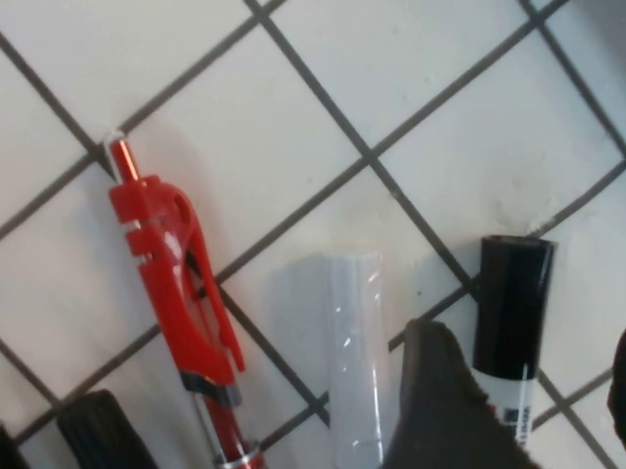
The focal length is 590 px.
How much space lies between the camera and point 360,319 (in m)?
0.130

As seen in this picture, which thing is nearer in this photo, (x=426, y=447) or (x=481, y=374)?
(x=426, y=447)

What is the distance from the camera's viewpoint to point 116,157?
12.7cm

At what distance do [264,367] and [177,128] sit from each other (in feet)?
0.198

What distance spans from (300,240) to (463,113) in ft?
0.155

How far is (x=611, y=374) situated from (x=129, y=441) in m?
0.103

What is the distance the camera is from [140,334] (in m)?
0.141

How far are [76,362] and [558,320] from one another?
116 millimetres

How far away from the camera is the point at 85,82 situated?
0.133 meters

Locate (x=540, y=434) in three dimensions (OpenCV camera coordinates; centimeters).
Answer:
(5.8, 4.8, 14.8)

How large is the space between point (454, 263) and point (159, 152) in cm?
7.3

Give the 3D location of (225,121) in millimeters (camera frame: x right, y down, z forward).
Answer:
(-19, -28, 135)

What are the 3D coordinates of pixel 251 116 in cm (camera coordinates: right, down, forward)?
(-1.3, -2.9, 13.5)

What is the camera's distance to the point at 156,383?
14.3 cm

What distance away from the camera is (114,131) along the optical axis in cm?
13.2

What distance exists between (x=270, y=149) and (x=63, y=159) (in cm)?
4.7

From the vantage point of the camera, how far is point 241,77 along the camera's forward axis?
0.133 metres

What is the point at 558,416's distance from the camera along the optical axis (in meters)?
0.148

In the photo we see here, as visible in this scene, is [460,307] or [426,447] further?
[460,307]

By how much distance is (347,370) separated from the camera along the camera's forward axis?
5.20 inches

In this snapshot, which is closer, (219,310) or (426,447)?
(426,447)
